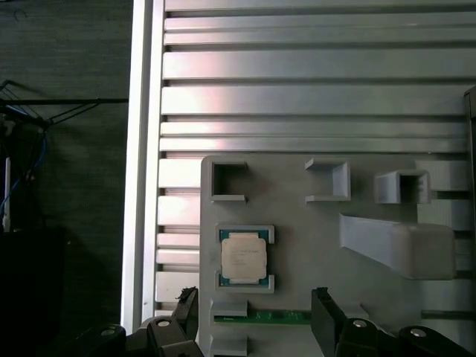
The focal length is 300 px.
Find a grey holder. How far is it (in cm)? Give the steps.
Position in the image: (417, 251)
Edge pixels: (394, 271), (399, 222)
Apparent size = √((399 - 394)² + (271 - 222)²) = 49 px
Physical size ≈ 2.7 cm
Distance = focal length · physical size / apparent size = 300 · 2.7 / 49 = 16.5 cm
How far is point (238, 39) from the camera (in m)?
0.32
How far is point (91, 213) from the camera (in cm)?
118.4
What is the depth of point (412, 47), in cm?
31.0
